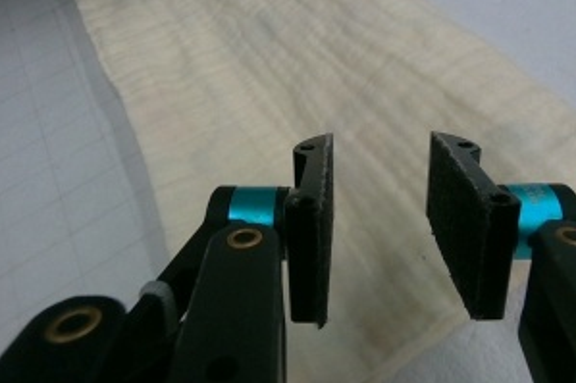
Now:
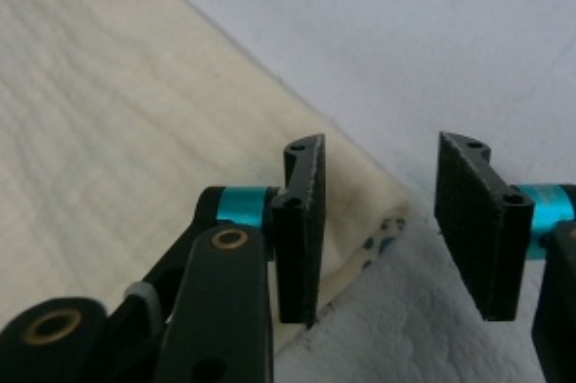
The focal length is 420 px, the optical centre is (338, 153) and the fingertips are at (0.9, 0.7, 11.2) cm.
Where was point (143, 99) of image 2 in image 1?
[417, 61]
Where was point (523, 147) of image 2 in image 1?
out of view
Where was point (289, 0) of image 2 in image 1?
[512, 25]
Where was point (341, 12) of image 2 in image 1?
[557, 41]
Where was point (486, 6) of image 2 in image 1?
out of view
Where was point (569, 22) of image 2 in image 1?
out of view
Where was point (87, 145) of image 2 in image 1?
[361, 95]
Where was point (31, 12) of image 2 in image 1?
out of view
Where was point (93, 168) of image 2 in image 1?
[368, 114]
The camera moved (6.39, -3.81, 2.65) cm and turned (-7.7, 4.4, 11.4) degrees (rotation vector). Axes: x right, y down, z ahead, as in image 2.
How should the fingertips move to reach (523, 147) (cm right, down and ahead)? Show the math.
Match in image 1: out of view, so can't triangulate
Estimated depth ≈ 11.8 cm
Right of the camera = (x − centre x) × depth / focal length = (523 − 338) × 11.8 / 420 = 5.2 cm
Down from the camera = (y − centre y) × depth / focal length = (147 − 153) × 11.8 / 420 = -0.2 cm
Offset = (right, down, depth) − fingertips = (5.2, -0.2, 11.8) − (0.9, 0.7, 11.2) = (4.3, -0.9, 0.6) cm
Between the fingers? maybe
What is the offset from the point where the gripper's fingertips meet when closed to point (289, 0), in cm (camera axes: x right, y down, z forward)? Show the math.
Match in image 1: (512, 25)
Lens distortion: small
Without the rotation = (512, 25) rotated by (7.7, -4.4, -11.4) degrees = (449, -65)
Shift in x = 449 − 289 = 160 px
Pixels from centre = 449 − 338 = 111 px
Depth = (focal length × move right − pixels from centre × move ahead) / shift = (420 × 6.39 − 111 × 2.65) / 160 = (2683.8 − 294.15) / 160 = 2389.65 / 160 = 14.9 cm
Right of the camera = (x − centre x) × depth / focal length = (289 − 338) × 14.9 / 420 = -1.7 cm
Down from the camera = (y − centre y) × depth / focal length = (0 − 153) × 14.9 / 420 = -5.4 cm
Offset = (right, down, depth) − fingertips = (-1.7, -5.4, 14.9) − (0.9, 0.7, 11.2) = (-2.6, -6.1, 3.7) cm
Between the fingers? no
